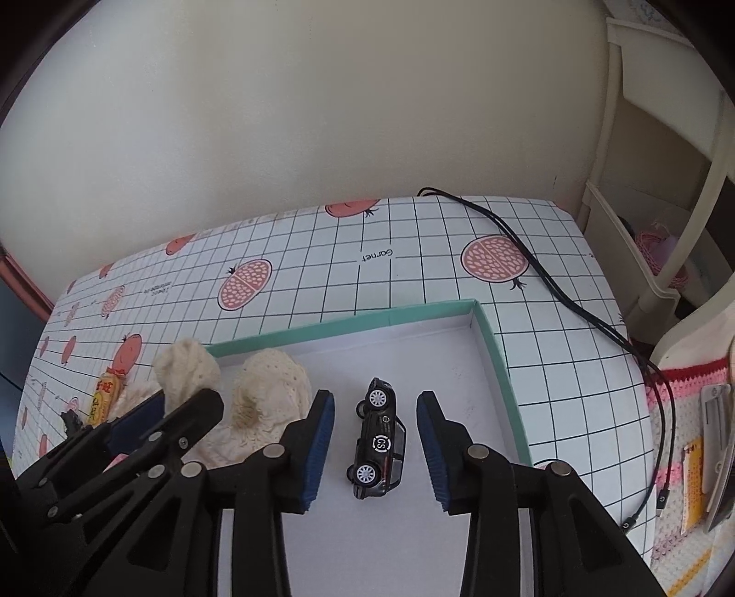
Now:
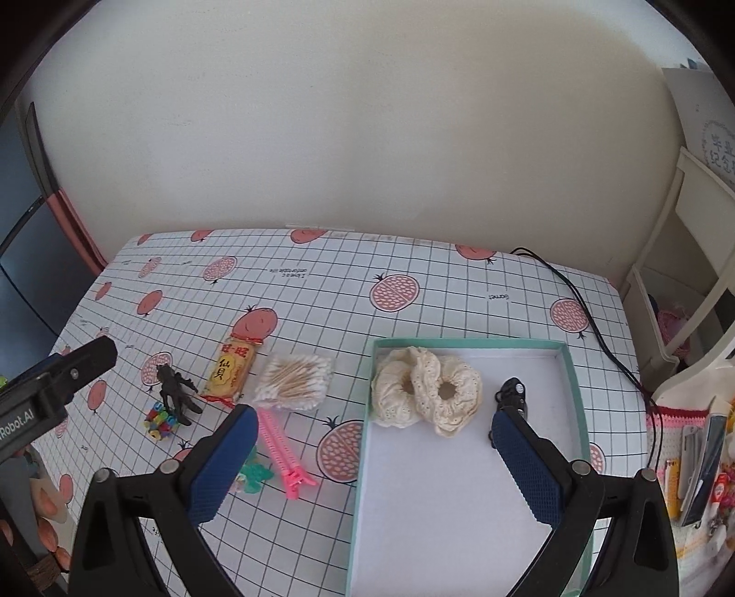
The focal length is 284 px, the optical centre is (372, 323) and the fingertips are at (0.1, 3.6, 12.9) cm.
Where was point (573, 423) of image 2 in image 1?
[506, 430]
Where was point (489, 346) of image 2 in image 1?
[358, 328]
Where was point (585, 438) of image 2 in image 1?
[526, 451]
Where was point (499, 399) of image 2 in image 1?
[361, 414]
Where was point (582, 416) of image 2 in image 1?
[516, 417]
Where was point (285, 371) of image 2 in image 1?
[127, 403]
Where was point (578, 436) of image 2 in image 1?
[514, 449]
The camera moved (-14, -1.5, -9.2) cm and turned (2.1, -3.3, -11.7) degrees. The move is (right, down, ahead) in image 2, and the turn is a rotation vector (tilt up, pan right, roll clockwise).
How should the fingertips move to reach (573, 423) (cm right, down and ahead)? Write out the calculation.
Same point in image 1: (506, 430)
Lens distortion: too large to triangulate
Estimated depth: about 23.3 cm
Right of the camera: about 21.5 cm
Down from the camera: about 10.7 cm
From the fingertips = (right, down, depth) - fingertips = (21.5, 10.7, 23.3) - (0.1, 3.6, 12.9) = (21.4, 7.1, 10.4) cm
If I closed now, would that point be between the fingertips? no
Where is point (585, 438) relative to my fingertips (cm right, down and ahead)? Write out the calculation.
Same point in image 1: (526, 451)
Lens distortion: too large to triangulate
Estimated depth: about 20.7 cm
Right of the camera: about 21.5 cm
Down from the camera: about 11.5 cm
From the fingertips = (right, down, depth) - fingertips = (21.5, 11.5, 20.7) - (0.1, 3.6, 12.9) = (21.4, 7.9, 7.8) cm
If I closed now, would that point be between the fingertips? no
